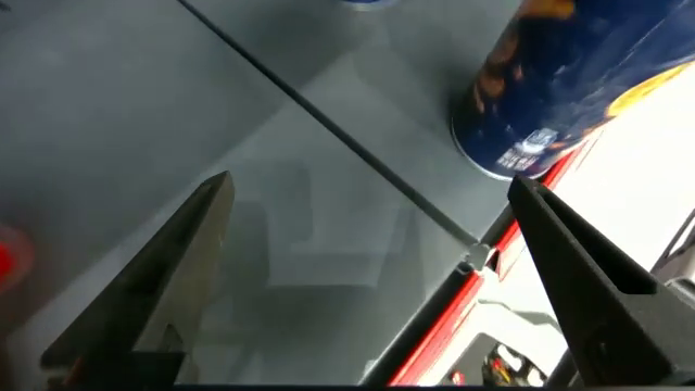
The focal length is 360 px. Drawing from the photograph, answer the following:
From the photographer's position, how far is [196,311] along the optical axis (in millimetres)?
92

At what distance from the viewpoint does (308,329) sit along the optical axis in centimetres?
17.4

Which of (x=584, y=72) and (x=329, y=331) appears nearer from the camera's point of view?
(x=584, y=72)

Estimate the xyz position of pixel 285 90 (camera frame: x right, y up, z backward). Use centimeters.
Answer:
(-3.9, 7.2, -22.4)

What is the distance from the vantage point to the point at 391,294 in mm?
182

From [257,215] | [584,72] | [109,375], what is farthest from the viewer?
[257,215]

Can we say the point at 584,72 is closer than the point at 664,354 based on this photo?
No

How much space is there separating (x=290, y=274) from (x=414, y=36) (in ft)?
0.592

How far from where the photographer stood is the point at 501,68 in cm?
16.6

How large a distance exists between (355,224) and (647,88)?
13.5 centimetres

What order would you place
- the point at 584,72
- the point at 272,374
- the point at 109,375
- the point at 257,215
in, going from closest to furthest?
the point at 109,375 < the point at 584,72 < the point at 272,374 < the point at 257,215

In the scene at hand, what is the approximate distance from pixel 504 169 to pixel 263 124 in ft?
0.465

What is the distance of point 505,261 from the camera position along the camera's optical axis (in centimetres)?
20.4

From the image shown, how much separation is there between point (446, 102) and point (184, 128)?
0.526 feet

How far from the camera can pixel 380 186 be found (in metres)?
0.204

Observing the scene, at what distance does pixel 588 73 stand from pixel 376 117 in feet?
0.367

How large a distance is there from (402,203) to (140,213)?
139 mm

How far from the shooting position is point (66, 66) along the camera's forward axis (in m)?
0.213

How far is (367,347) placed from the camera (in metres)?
0.173

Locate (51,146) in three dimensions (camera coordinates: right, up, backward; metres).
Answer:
(-0.162, 0.033, -0.196)

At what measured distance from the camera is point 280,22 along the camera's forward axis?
0.241m

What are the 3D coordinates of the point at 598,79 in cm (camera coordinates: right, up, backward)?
(9.6, 4.8, -13.7)

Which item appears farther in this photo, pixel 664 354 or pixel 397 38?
pixel 397 38
